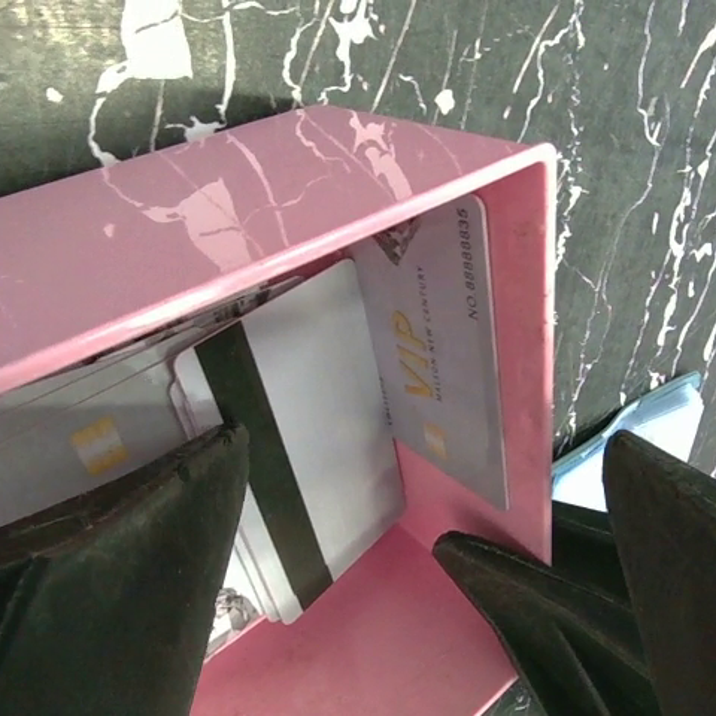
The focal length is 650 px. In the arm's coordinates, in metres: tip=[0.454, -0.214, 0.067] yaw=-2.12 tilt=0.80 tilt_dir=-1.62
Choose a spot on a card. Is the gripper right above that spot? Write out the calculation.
Card: pixel (419, 260)
Spot straight below the gripper: (332, 380)
Gap right in the image ~ 0.011 m
Gap up in the image ~ 0.037 m
Image right, in the arm's axes = (cos(yaw), sin(yaw)) = (cos(-2.12), sin(-2.12)) = (-0.522, -0.853)
Image up, in the arm's axes = (-sin(yaw), cos(yaw)) = (0.853, -0.522)
Move = gap right * image right + gap up * image up = 0.011 * (-0.522, -0.853) + 0.037 * (0.853, -0.522) = (0.026, -0.029) m
New position = tip + move = (0.454, -0.214) + (0.026, -0.029) = (0.480, -0.243) m
Distance to move = sqrt(0.026**2 + (-0.029)**2) = 0.039 m
Lined up (within 0.02 m)? 0.039 >= 0.02, so no
